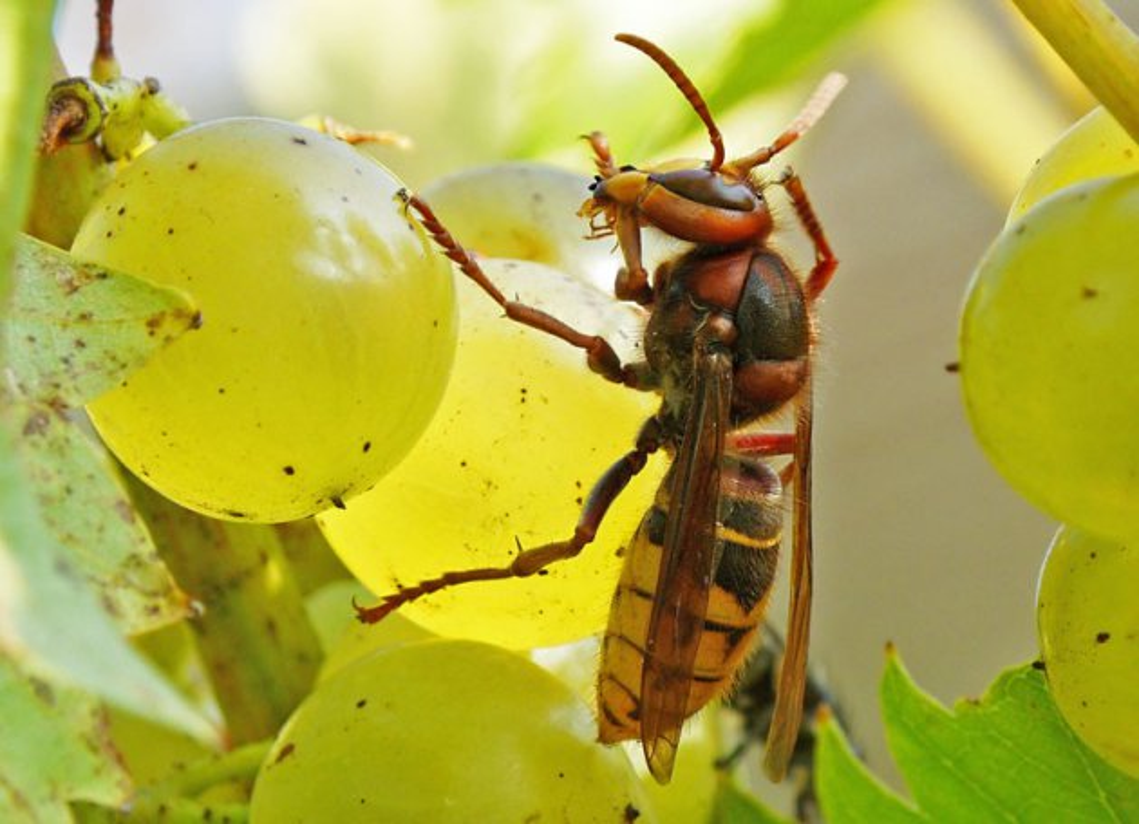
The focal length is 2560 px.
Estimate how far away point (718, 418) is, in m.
0.148
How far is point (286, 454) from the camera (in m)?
0.114
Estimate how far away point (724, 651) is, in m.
0.143
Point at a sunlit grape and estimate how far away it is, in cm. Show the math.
Pixel: (273, 320)
Edge pixels: (244, 118), (302, 515)
Span in the image = √((302 - 244)² + (515 - 118)²) = 401 px
True span ≈ 1.7 cm
Distance = focal length · true span / span in the image = 2560 · 1.7 / 401 = 10.9 cm
